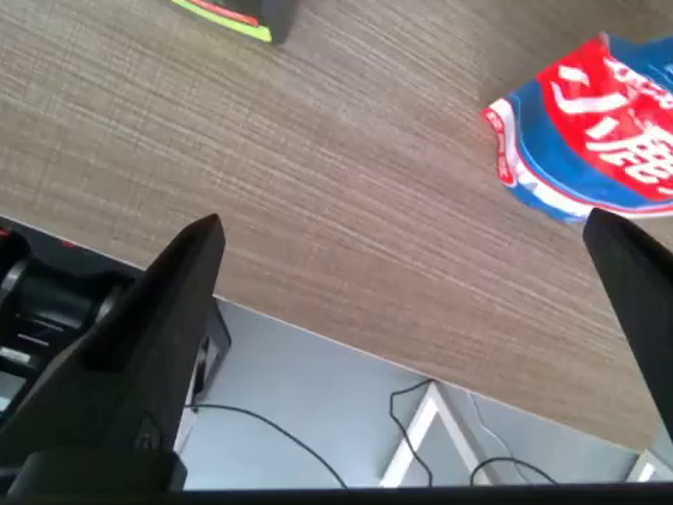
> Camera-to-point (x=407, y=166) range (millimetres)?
262 mm
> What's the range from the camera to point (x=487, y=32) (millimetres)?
249 mm
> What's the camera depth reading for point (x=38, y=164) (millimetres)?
245 mm
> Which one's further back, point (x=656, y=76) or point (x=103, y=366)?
point (x=656, y=76)
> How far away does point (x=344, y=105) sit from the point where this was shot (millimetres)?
252 mm
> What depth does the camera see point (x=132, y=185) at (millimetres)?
251 mm
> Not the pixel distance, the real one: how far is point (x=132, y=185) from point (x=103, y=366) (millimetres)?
196 mm
